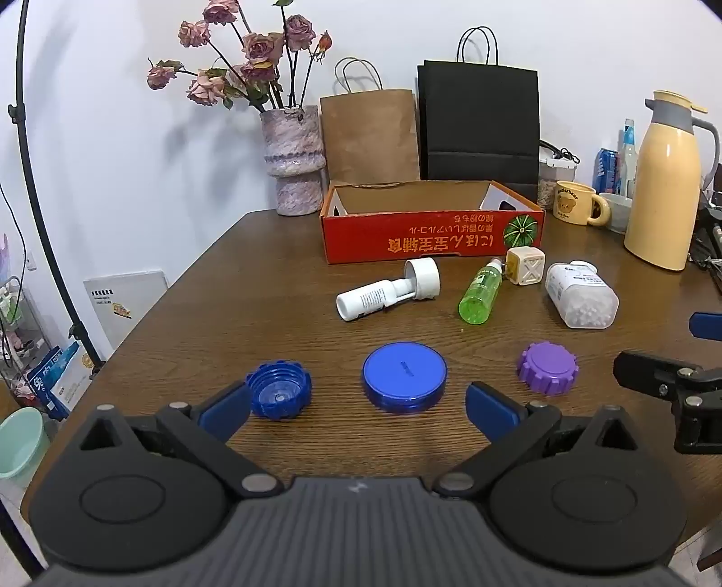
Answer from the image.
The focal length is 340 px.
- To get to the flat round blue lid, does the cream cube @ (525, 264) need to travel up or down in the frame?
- down
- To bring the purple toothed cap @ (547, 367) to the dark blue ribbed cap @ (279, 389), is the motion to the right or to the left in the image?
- left
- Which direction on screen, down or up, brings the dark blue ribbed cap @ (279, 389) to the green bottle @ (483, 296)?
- up
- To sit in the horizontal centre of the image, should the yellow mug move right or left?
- left
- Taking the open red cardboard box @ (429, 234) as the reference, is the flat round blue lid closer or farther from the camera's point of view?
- closer
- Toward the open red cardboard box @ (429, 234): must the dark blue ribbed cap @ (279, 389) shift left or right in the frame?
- right
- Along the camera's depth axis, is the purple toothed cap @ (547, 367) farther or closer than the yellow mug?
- closer
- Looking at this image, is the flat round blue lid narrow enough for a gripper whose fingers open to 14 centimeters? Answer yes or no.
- yes
